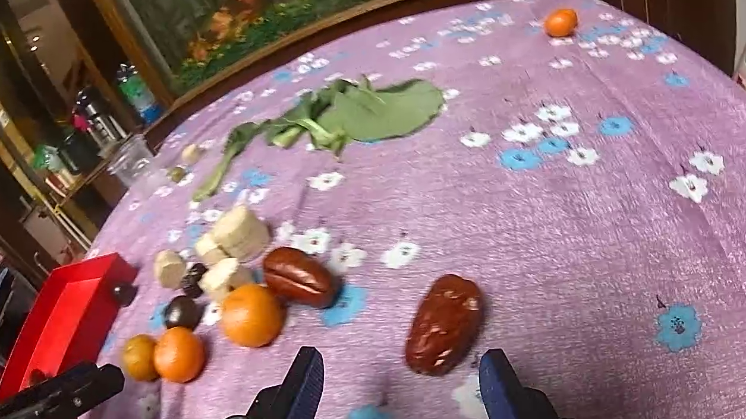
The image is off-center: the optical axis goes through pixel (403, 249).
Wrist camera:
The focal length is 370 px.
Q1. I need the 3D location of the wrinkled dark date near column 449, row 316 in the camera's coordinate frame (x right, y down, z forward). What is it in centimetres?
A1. 2.0, 2.2, 14.1

